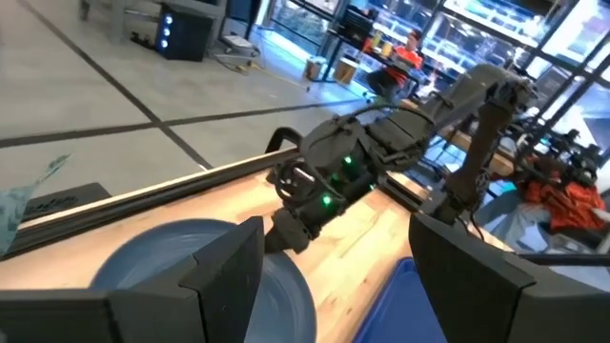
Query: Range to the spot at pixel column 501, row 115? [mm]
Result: roughly 528 mm
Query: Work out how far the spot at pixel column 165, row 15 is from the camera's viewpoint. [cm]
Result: roughly 294.6 cm
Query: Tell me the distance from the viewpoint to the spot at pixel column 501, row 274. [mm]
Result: roughly 63 mm
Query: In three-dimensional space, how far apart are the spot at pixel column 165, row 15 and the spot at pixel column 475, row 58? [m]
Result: roughly 3.508 m
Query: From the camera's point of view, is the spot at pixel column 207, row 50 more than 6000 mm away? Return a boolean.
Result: false
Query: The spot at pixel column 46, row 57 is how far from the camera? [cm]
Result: roughly 228.8 cm
